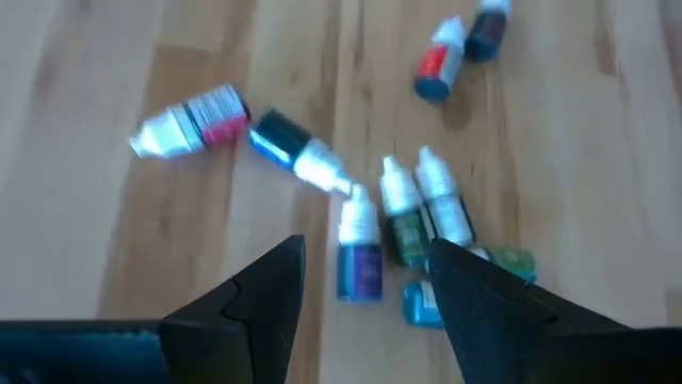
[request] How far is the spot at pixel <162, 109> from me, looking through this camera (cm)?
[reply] From where the picture was taken, the spot at pixel <162, 109> is about 15.5cm away.
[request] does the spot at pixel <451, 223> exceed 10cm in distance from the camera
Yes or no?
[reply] Yes
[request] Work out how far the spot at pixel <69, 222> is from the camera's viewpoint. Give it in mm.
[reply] From the viewpoint of this photo, the spot at pixel <69, 222> is 136mm away.
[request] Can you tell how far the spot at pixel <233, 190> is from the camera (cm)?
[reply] The range from the camera to the spot at pixel <233, 190> is 15.2cm.
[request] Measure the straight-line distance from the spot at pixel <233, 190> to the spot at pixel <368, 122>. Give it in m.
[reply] The 3D distance between the spot at pixel <233, 190> and the spot at pixel <368, 122> comes to 0.073m.
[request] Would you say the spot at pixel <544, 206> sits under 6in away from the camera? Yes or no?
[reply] No
